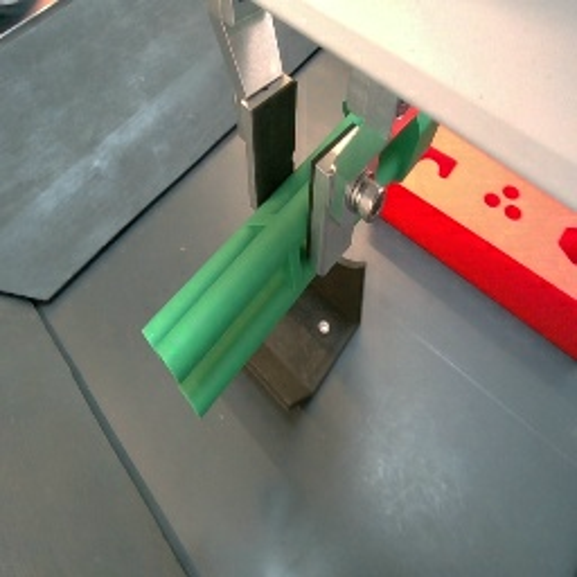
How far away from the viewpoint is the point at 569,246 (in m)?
0.32

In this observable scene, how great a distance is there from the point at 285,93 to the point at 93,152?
15.42 inches

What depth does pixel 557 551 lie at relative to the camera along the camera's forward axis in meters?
0.25

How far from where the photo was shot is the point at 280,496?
0.29m

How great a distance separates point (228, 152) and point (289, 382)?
0.933 feet

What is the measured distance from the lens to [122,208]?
1.458 feet

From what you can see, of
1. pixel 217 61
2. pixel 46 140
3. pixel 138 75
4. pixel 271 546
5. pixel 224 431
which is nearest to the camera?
pixel 271 546

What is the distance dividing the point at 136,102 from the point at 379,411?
40.8cm

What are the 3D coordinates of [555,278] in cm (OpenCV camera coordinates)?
(23.0, -0.6, 29.2)

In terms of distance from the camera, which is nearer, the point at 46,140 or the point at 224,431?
the point at 224,431

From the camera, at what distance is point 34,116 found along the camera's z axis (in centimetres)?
41.0

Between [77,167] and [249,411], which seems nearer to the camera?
[249,411]

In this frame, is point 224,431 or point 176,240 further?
point 176,240

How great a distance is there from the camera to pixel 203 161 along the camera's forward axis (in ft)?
1.61

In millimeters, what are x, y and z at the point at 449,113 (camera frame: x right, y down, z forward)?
(29, -23, 61)

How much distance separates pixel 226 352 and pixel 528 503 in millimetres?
275

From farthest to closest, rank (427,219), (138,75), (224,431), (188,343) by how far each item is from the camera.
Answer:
(138,75), (427,219), (224,431), (188,343)

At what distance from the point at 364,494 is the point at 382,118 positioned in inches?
9.80

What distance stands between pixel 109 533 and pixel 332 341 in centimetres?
22.0

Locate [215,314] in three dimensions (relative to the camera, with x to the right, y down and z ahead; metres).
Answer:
(-0.021, 0.006, 0.113)

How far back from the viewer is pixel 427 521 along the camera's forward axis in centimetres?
27.2

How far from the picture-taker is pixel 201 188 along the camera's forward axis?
469 millimetres

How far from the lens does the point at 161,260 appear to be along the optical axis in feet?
1.38
